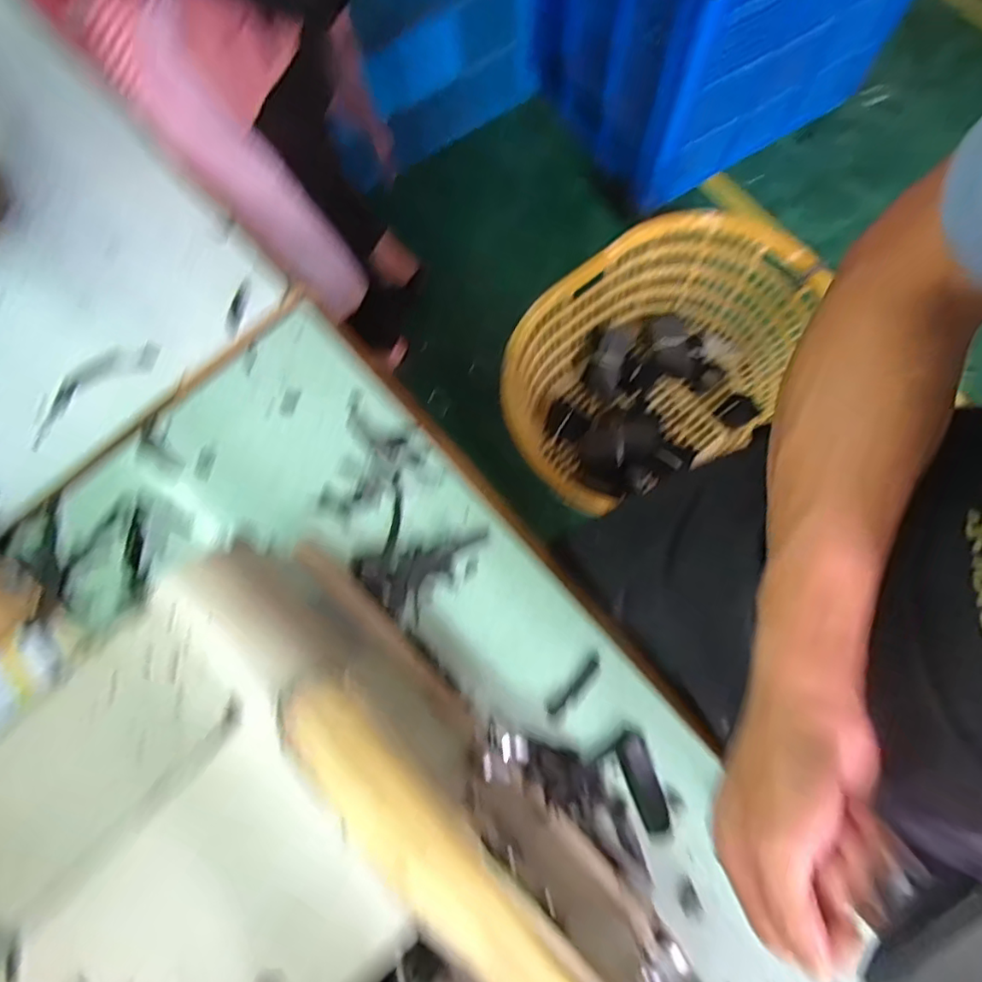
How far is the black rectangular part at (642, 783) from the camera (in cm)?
41.2
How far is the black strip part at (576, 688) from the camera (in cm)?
42.9
